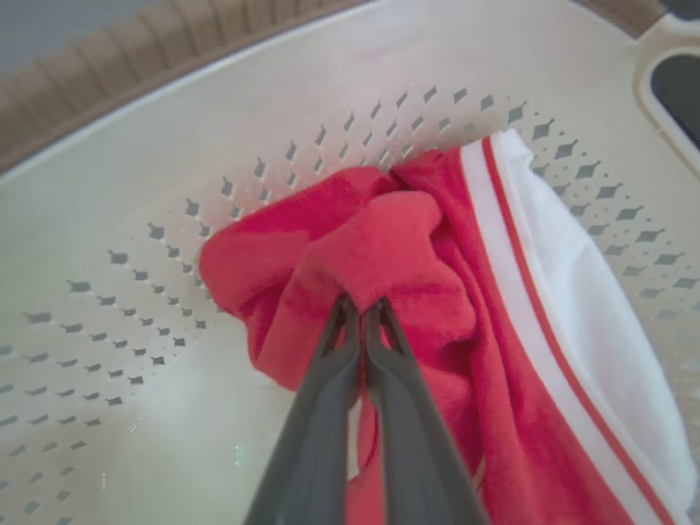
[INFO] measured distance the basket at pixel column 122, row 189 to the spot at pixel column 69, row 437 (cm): 13.4
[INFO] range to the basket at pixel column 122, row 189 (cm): 9.7
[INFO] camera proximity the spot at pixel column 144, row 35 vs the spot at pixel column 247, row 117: spot at pixel column 144, row 35
